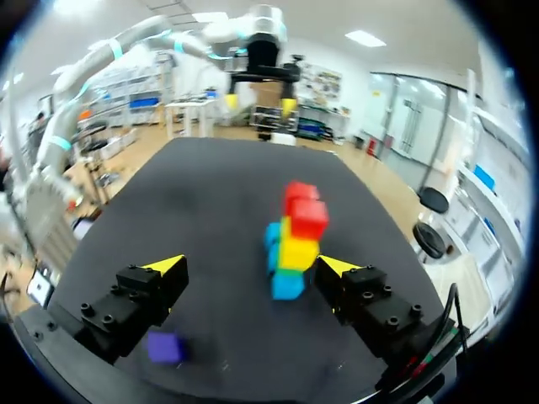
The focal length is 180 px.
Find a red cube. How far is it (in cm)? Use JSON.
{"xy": [309, 219], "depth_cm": 15.1}
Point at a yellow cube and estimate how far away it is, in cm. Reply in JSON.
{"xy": [298, 252], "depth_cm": 16.1}
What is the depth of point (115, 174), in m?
1.713
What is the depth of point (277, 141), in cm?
242.3
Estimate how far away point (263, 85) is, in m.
3.214
